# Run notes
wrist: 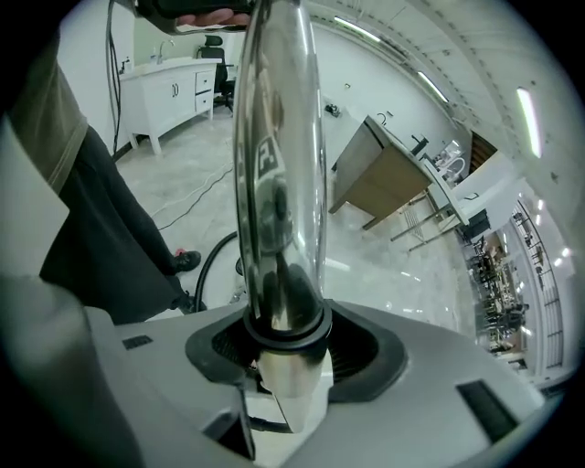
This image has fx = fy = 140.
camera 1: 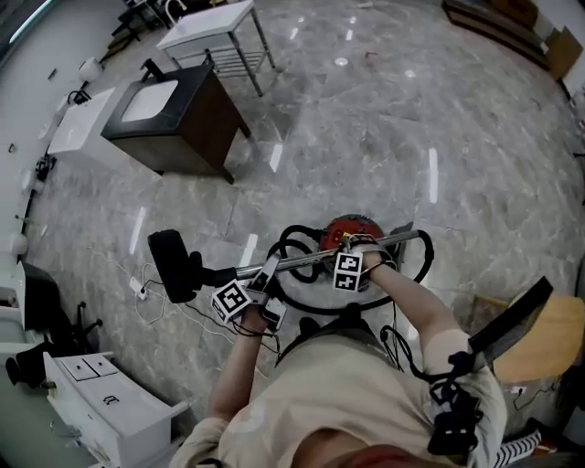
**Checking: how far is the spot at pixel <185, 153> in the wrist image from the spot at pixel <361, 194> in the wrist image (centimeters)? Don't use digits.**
one hundred fifty-eight centimetres

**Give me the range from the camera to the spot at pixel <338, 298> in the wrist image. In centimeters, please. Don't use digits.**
eighty-seven centimetres

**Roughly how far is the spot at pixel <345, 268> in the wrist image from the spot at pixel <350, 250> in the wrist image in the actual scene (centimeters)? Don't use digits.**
eighteen centimetres

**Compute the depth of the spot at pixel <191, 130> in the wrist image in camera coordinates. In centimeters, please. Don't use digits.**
one hundred twelve centimetres

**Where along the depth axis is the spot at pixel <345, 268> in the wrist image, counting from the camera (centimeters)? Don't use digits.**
one hundred centimetres

